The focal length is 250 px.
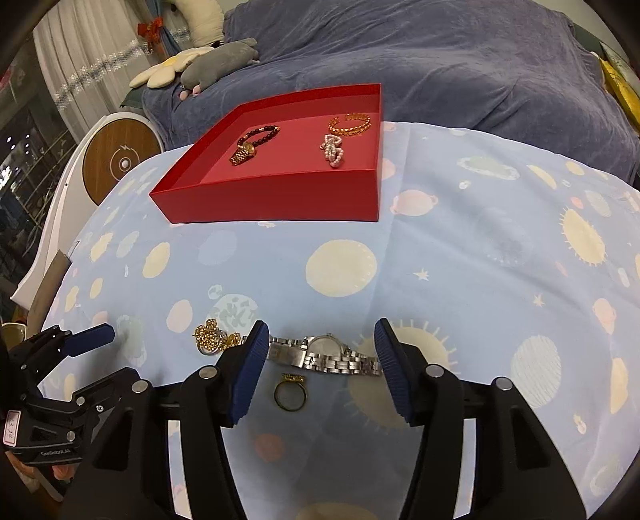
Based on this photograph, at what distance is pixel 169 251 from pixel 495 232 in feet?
1.011

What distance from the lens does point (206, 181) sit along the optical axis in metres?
0.295

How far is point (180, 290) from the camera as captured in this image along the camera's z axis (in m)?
0.193

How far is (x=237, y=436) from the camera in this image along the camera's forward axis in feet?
0.382

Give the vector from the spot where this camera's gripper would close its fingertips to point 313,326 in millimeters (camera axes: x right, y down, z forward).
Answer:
(-5, 6, 24)

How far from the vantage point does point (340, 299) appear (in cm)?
16.0

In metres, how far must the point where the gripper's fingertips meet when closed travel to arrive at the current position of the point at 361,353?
0.030

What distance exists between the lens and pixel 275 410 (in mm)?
124

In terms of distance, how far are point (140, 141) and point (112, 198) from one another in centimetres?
70.5

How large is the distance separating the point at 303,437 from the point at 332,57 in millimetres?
1045

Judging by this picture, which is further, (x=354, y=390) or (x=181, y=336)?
(x=181, y=336)

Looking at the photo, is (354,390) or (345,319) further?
(345,319)

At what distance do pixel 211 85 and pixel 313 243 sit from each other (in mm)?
1125

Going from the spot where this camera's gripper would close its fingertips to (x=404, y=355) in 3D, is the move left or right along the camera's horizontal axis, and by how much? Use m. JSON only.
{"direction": "right", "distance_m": 0.031}

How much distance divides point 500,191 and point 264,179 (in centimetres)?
21.0

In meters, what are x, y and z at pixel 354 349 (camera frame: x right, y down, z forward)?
(0.020, 0.053, 0.139)

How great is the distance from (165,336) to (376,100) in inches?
15.28

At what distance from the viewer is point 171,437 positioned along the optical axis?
0.381 feet

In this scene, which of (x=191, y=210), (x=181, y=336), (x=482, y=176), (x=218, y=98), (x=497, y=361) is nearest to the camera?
(x=497, y=361)

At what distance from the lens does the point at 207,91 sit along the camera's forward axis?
809 millimetres

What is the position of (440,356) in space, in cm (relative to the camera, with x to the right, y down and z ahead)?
(7.0, 5.6, 12.4)

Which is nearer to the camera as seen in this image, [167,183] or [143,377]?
[143,377]

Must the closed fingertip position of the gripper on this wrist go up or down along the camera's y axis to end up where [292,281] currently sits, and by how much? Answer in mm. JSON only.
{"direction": "up", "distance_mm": 21}

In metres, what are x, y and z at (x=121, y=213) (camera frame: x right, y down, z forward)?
(-0.357, -0.083, 0.331)

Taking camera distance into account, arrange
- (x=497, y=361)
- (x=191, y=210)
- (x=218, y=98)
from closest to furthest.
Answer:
(x=497, y=361) → (x=191, y=210) → (x=218, y=98)

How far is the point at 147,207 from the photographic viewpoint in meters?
0.306

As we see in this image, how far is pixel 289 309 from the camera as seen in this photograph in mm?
163
